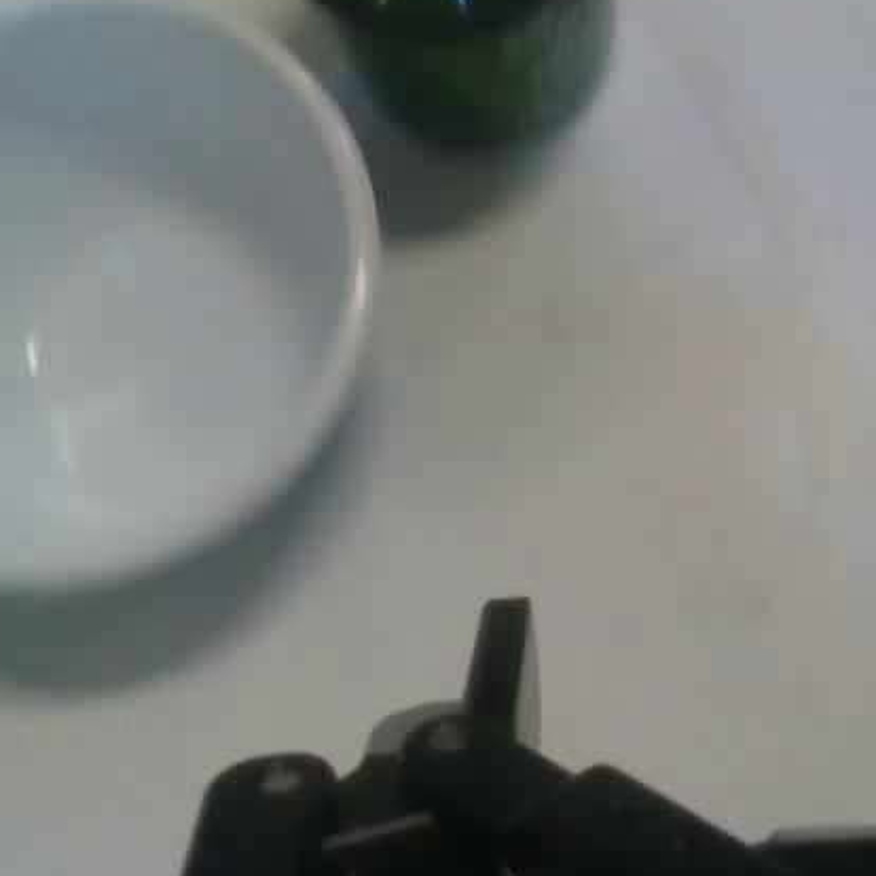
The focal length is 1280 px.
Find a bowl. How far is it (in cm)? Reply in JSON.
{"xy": [111, 282], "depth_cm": 36.4}
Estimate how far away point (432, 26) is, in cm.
30.0
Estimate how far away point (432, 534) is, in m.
0.347
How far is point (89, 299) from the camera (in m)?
0.363
